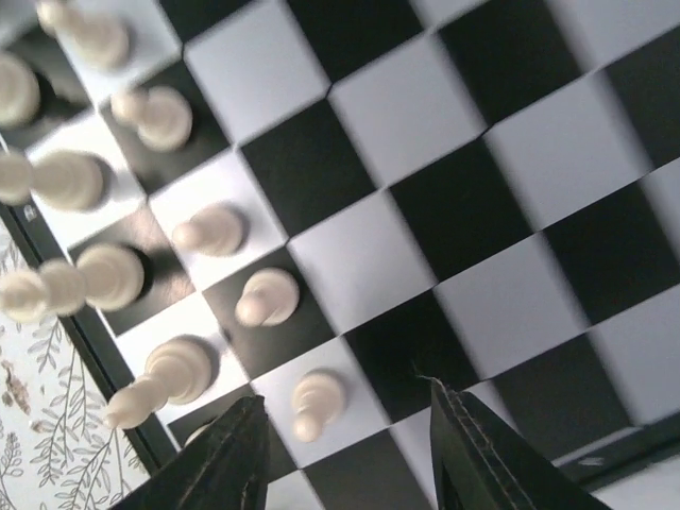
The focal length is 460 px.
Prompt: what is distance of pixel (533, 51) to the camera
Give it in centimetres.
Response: about 12.2 cm

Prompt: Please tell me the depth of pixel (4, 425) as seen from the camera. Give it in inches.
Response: about 6.7 in

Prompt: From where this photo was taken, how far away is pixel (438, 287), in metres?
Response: about 0.131 m

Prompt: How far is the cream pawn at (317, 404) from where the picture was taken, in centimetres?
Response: about 12.6 cm

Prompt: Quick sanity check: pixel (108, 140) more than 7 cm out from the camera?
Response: yes

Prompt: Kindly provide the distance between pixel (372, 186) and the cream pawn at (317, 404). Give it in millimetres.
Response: about 63 mm

